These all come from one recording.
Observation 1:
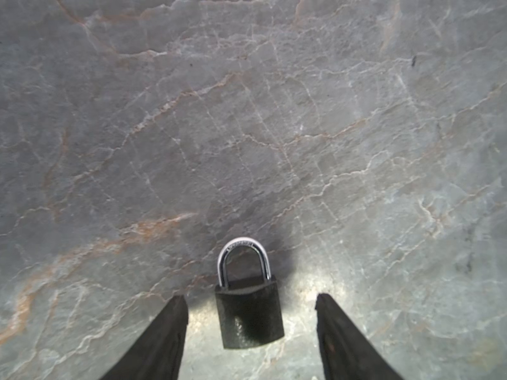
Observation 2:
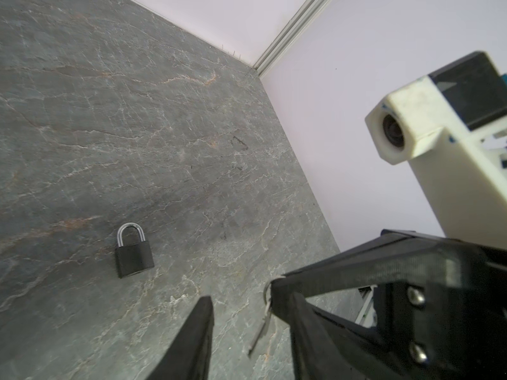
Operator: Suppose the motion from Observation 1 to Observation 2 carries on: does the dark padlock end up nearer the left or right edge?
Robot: Left
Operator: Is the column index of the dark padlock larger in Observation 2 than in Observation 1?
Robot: No
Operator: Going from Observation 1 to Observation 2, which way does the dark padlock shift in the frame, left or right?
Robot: Left
